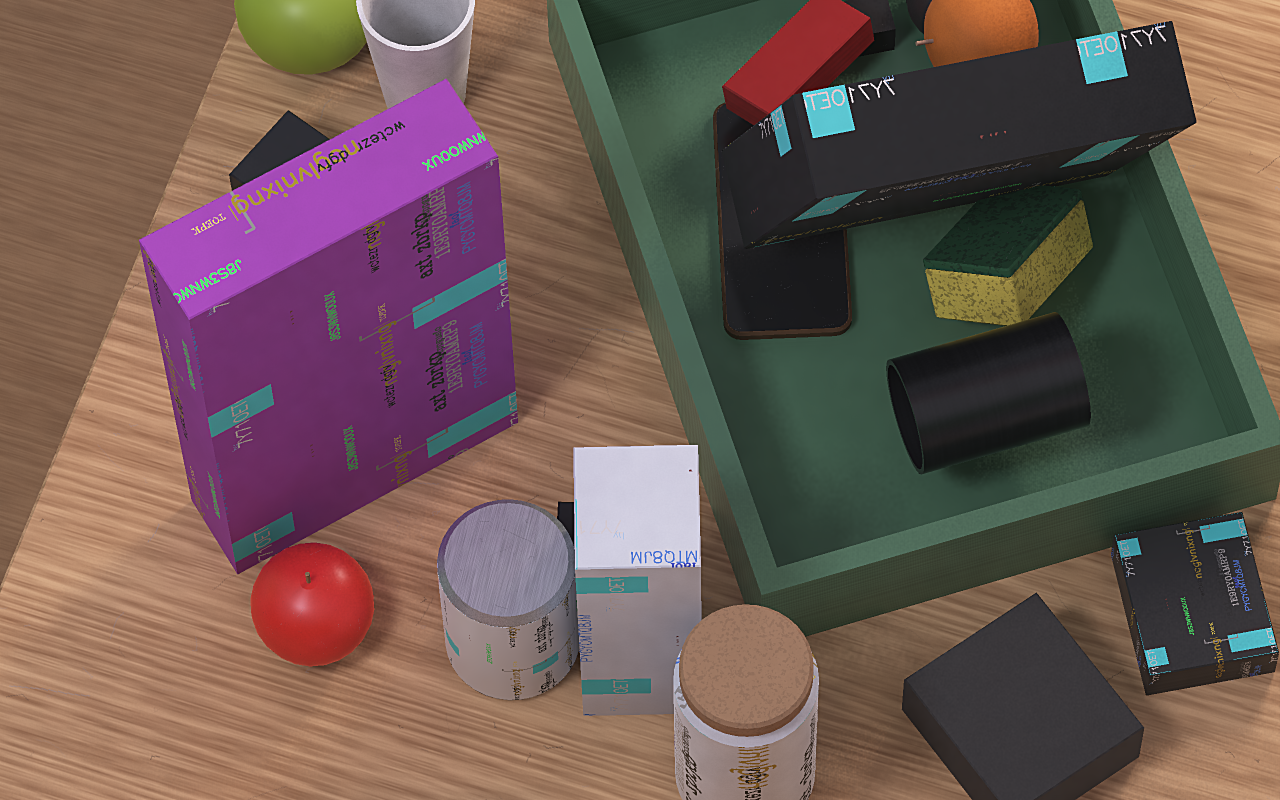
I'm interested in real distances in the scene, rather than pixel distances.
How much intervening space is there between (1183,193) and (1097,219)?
8.6cm

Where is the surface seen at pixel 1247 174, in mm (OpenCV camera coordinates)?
(346, -128, 3224)

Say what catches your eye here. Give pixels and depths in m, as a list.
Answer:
- sponge (1008,255): 3.112 m

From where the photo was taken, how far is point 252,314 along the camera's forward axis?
9.421 feet

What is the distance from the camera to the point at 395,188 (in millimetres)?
2868

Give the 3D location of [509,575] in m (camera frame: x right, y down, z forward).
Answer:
(-0.069, 0.093, 3.002)

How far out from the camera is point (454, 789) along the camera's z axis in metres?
3.07

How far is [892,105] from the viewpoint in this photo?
3.01 metres

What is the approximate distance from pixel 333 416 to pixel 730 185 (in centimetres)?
27.9

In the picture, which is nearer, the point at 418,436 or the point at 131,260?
the point at 418,436

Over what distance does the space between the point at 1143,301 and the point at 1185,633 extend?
8.51 inches

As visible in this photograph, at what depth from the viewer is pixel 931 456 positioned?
3.07 metres

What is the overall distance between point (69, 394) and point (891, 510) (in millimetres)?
1160

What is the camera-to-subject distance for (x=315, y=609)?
3.05m

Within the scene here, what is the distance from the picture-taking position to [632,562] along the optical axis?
2907 millimetres

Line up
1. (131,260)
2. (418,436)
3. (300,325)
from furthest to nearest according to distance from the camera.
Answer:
(131,260)
(418,436)
(300,325)

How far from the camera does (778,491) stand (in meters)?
3.14
